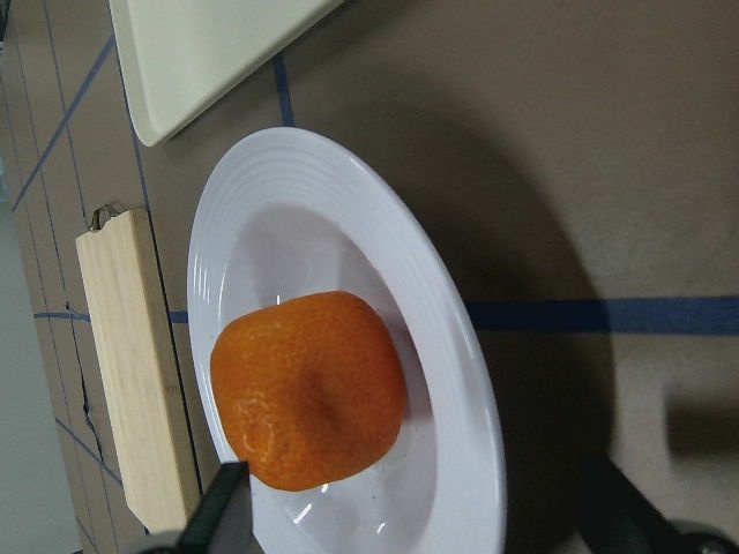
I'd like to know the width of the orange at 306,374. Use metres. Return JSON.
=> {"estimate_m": 0.067}
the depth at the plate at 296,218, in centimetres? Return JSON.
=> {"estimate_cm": 22.3}
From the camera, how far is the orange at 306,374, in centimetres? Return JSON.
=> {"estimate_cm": 17.5}
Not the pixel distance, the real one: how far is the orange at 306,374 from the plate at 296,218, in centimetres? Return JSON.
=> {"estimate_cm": 7.5}
